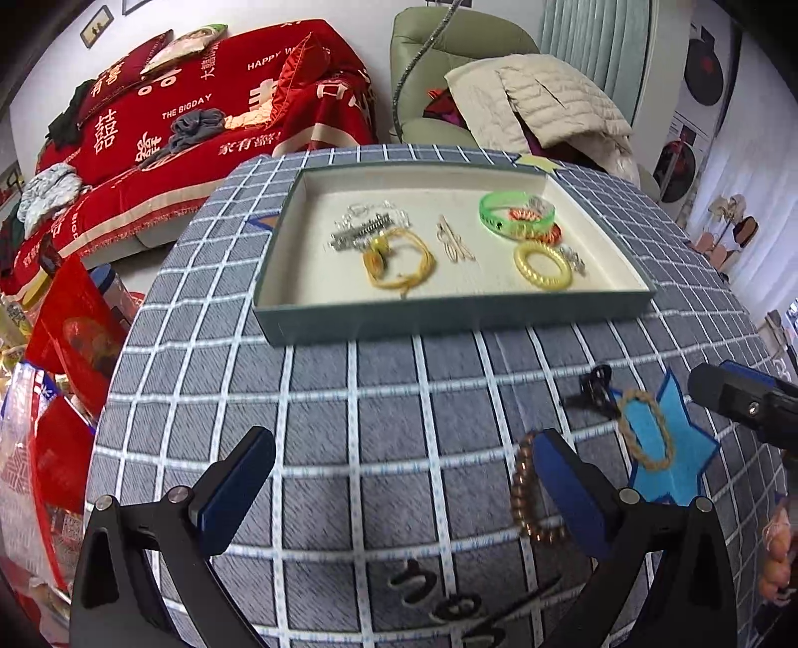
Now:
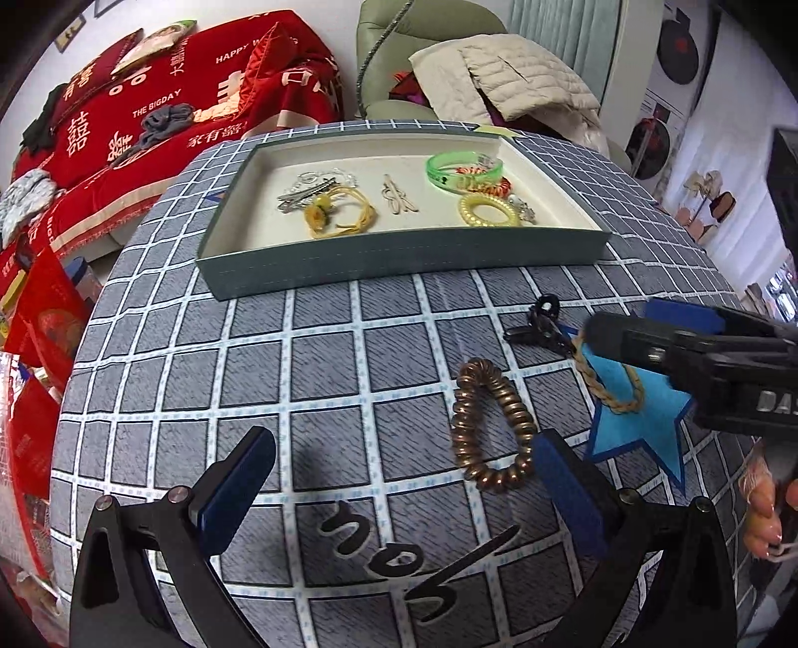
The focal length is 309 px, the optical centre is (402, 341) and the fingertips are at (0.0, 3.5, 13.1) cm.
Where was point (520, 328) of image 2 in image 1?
[575, 394]
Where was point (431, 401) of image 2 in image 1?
[494, 466]
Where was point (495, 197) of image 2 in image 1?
[547, 245]
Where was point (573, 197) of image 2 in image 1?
[615, 241]
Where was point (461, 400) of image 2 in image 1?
[523, 467]
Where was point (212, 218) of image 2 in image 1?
[264, 254]
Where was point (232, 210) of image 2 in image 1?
[284, 245]
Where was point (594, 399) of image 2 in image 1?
[632, 459]
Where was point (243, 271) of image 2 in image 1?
[305, 324]
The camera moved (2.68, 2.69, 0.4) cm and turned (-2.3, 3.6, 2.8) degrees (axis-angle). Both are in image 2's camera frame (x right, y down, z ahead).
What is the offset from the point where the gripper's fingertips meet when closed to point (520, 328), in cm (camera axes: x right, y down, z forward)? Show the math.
In image 1: (575, 394)
Lens distortion: too large to triangulate
Depth by eye ~ 16.2 cm
Right of the camera ~ 6.5 cm
Down from the camera ~ -0.7 cm
Offset = (right, down, depth) - fingertips = (6.5, -0.7, 16.2) - (0.0, 3.5, 13.1) = (6.5, -4.2, 3.1) cm
Would the fingertips close on that exact spot? no
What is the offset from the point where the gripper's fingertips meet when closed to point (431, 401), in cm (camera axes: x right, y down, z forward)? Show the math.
In image 1: (494, 466)
Lens distortion: too large to triangulate
Depth by eye ~ 14.4 cm
Right of the camera = (x - centre x) * depth / focal length = (431 - 402) * 14.4 / 309 = 1.4 cm
Down from the camera = (y - centre y) * depth / focal length = (401 - 341) * 14.4 / 309 = 2.8 cm
Offset = (right, down, depth) - fingertips = (1.4, 2.8, 14.4) - (0.0, 3.5, 13.1) = (1.4, -0.7, 1.3) cm
Would the fingertips close on that exact spot? maybe
